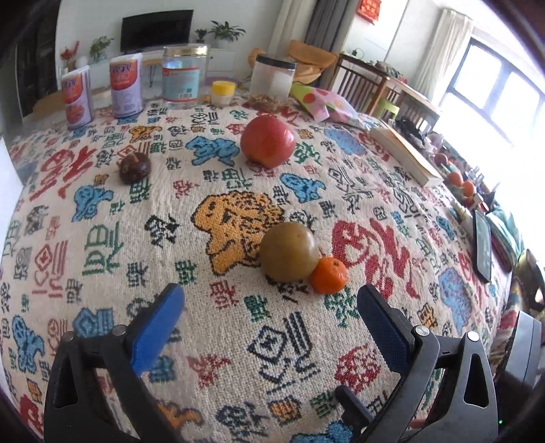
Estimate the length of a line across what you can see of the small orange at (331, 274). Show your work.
Physical size: about 3.2 cm
Edge pixels: (320, 293), (340, 260)
Apparent size = sqrt((340 - 320)^2 + (293 - 260)^2) = 39 px
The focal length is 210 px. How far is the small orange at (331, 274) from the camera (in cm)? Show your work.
Distance from the camera = focal length * physical size / apparent size = 210 * 3.2 / 39 = 17.2 cm
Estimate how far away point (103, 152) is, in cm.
21.9
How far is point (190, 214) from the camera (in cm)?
19.4
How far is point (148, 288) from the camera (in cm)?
14.0
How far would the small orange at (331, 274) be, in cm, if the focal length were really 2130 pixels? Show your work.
Distance from the camera = focal length * physical size / apparent size = 2130 * 3.2 / 39 = 174.8 cm
